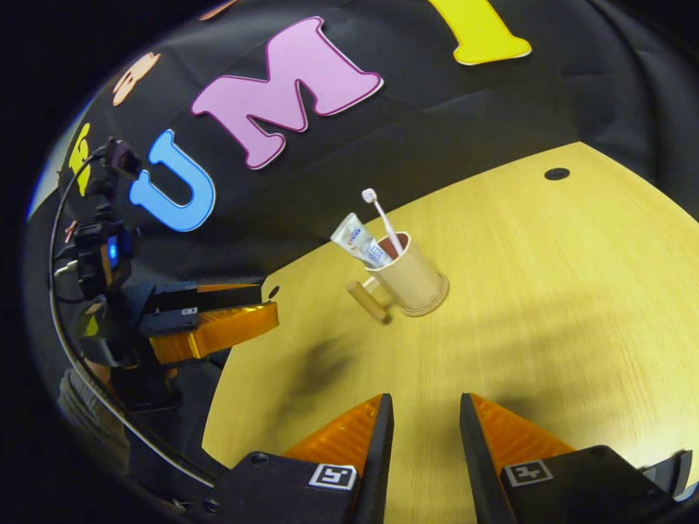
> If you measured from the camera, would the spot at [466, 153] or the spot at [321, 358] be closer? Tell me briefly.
Closer: the spot at [321, 358]
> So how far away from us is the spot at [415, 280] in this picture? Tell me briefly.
35.9 cm from the camera.
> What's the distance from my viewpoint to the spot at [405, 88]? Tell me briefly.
The camera is 42.9 cm from the spot at [405, 88].
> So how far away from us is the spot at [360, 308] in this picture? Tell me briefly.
48.1 cm.
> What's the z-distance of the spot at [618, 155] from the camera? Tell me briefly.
Close to 34.9 cm.
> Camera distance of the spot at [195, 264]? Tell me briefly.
I'd say 89.9 cm.
